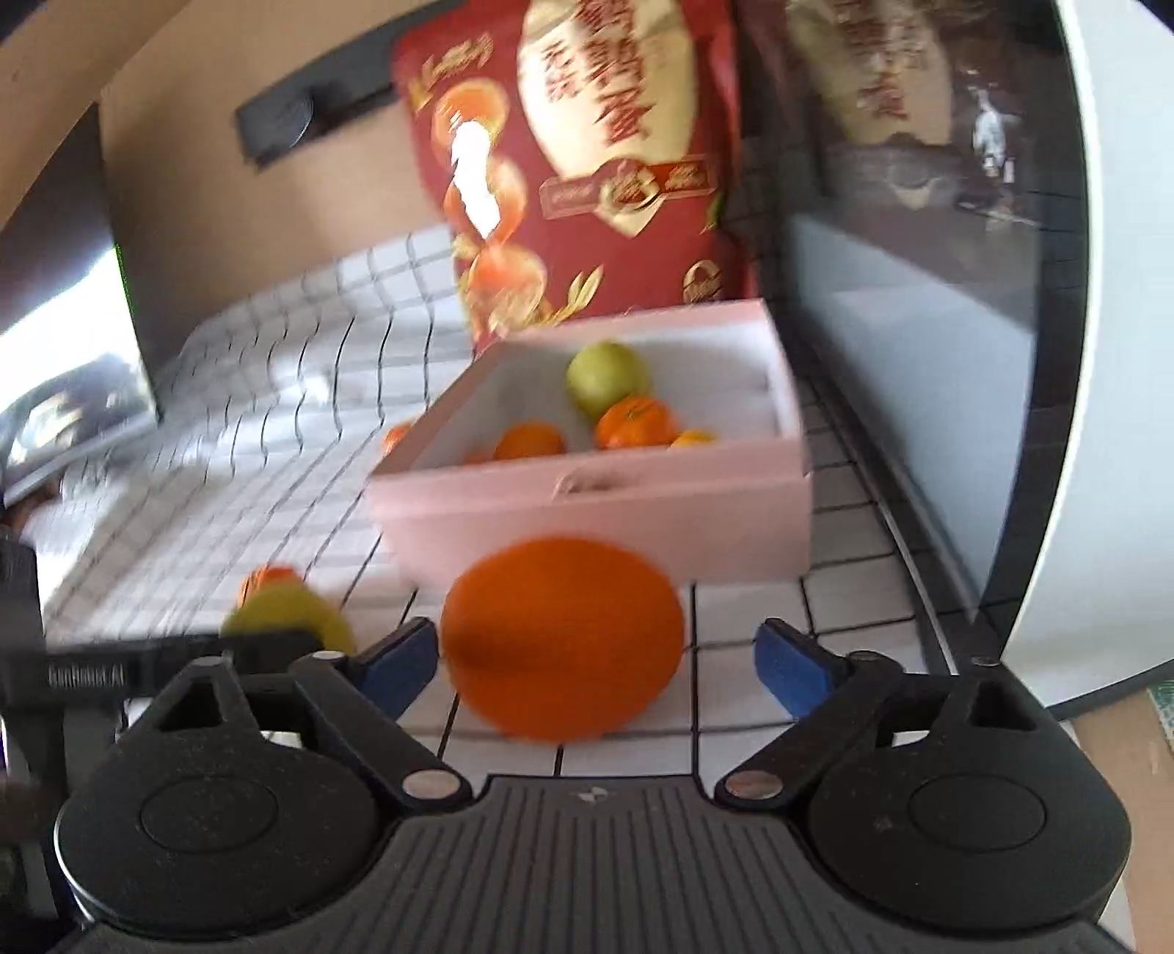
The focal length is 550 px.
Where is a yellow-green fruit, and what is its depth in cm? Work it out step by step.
Location: (605, 372)
Endpoints: (571, 395), (640, 357)
Apparent size = sqrt((640 - 571)^2 + (395 - 357)^2) = 79 px
Actual size ≈ 5.1 cm
Depth = focal length * actual size / apparent size = 550 * 5.1 / 79 = 35.5 cm
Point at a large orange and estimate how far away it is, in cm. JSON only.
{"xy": [560, 634], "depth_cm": 15.0}
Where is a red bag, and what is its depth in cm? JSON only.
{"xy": [577, 130], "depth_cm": 30.7}
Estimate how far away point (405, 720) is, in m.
0.202
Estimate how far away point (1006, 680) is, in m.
0.067
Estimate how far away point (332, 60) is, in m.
0.355
